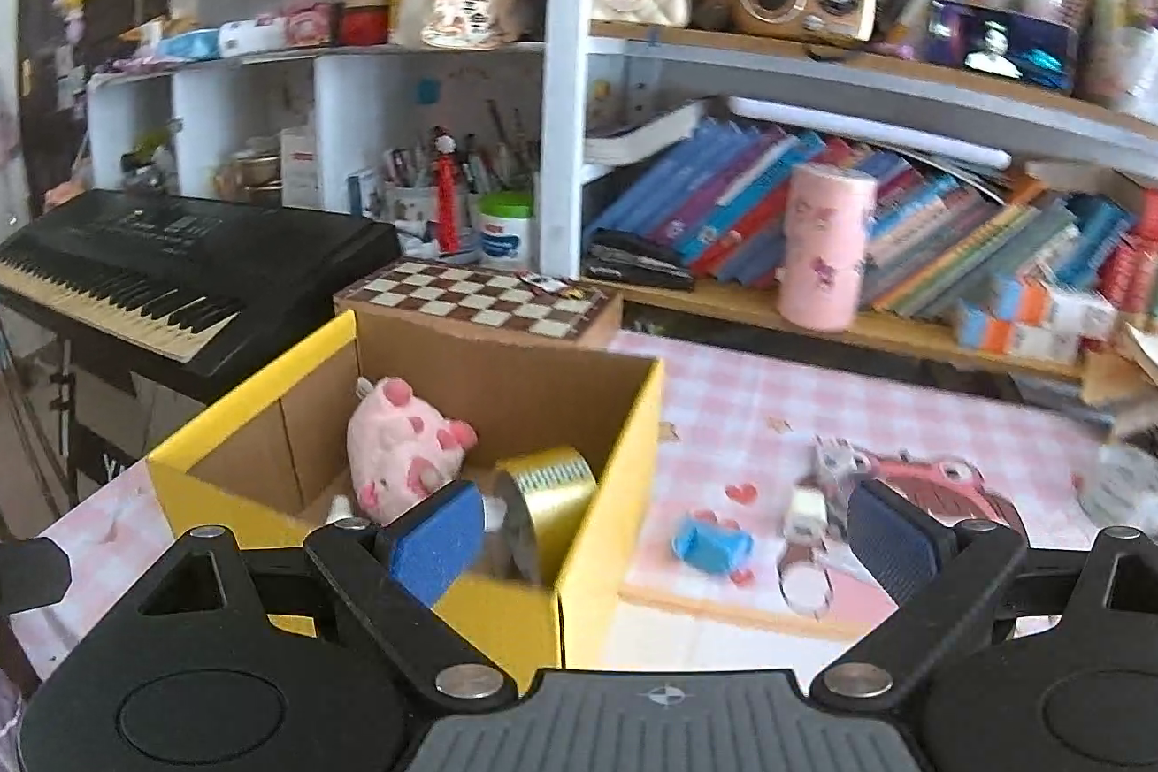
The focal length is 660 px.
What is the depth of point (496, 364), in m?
0.434
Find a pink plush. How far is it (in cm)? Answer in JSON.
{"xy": [404, 448], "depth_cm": 38.9}
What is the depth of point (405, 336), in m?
0.441
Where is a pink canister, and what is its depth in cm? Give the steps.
Pixel: (832, 201)
Opposite edges: (811, 329), (836, 167)
Apparent size = √((836 − 811)² + (329 − 167)²) = 164 px
Actual size ≈ 16.7 cm
Distance = focal length × actual size ÷ apparent size = 660 × 16.7 ÷ 164 = 67.2 cm
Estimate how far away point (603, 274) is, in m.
0.750
